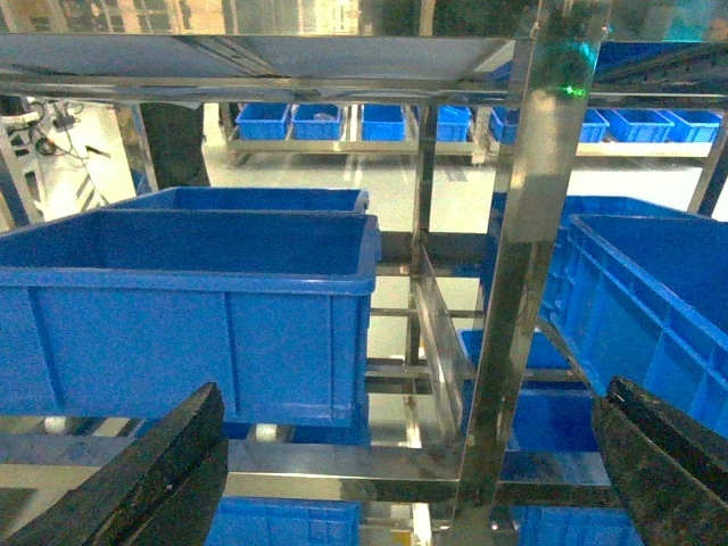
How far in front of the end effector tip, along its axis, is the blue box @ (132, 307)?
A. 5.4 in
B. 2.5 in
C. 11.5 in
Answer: C. 11.5 in
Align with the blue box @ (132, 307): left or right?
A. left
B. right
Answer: A. left
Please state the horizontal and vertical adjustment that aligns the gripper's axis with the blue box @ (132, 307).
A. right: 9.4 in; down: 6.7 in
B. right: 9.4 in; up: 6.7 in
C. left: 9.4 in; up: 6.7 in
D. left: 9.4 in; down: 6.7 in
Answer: D. left: 9.4 in; down: 6.7 in
